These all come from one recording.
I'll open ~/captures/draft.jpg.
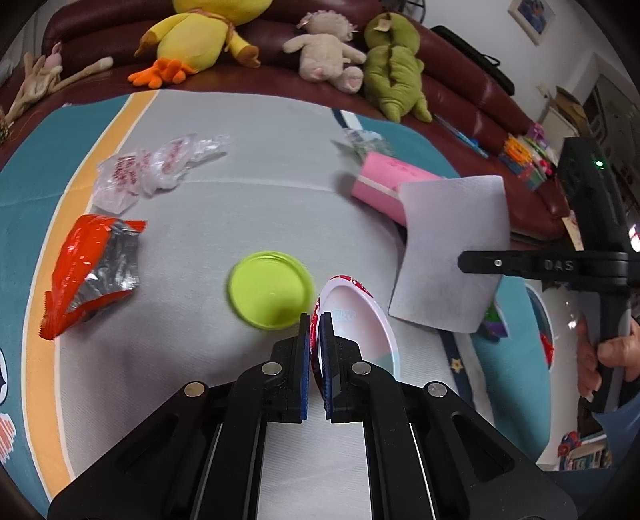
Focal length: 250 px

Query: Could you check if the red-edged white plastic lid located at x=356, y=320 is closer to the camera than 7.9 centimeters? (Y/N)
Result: N.
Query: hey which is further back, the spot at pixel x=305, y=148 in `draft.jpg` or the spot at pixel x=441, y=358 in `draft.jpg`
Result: The spot at pixel x=305, y=148 in `draft.jpg`.
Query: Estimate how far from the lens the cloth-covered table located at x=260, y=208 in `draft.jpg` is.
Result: 20.8 centimeters.
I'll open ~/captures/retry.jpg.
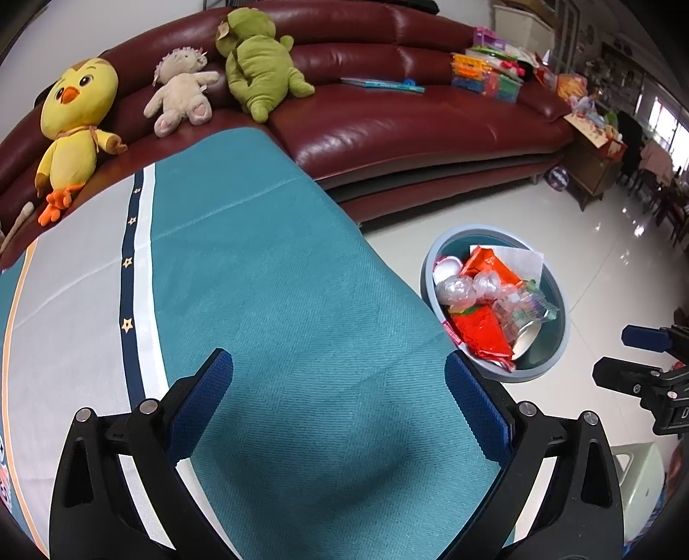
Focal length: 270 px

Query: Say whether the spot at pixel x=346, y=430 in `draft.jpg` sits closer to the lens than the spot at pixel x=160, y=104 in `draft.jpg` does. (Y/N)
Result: Y.
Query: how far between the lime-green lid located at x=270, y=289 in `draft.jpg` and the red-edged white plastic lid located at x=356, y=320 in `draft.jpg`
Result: 6.4 centimeters.
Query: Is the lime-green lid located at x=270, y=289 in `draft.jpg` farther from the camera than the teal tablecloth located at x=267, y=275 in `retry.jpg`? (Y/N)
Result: N.
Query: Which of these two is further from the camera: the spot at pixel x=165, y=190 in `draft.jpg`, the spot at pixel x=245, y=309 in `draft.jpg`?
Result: The spot at pixel x=165, y=190 in `draft.jpg`.
